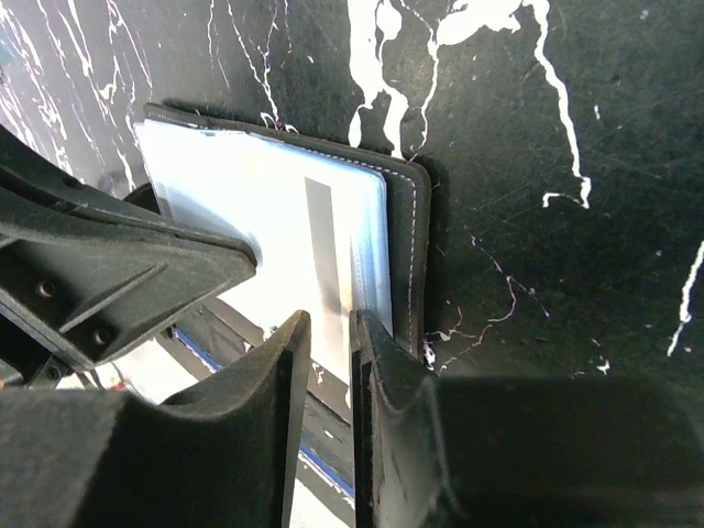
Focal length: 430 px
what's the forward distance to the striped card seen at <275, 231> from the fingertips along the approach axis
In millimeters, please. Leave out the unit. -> 37
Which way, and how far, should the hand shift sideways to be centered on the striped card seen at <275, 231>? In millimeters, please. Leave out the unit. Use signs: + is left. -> 21
